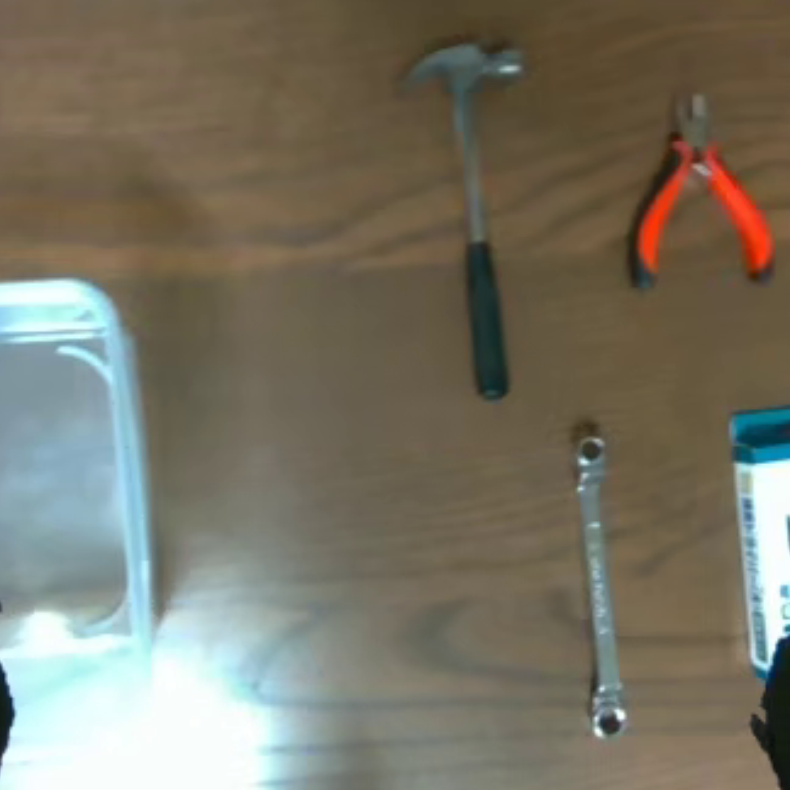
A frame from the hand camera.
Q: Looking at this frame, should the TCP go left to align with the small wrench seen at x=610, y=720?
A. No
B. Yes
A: A. No
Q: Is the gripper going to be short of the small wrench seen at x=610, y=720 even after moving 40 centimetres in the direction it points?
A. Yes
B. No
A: B. No
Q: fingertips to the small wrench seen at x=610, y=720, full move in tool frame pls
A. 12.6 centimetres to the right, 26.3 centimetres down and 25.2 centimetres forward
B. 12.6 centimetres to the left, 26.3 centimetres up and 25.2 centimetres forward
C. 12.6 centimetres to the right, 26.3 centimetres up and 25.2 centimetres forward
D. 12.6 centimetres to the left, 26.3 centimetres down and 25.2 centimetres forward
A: A. 12.6 centimetres to the right, 26.3 centimetres down and 25.2 centimetres forward
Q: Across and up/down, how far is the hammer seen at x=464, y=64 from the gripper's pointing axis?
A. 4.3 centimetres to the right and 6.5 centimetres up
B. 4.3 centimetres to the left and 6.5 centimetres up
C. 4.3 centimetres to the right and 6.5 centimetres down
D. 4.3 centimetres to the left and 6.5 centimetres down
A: A. 4.3 centimetres to the right and 6.5 centimetres up
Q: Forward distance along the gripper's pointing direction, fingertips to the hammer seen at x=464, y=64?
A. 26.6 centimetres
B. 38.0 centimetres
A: B. 38.0 centimetres
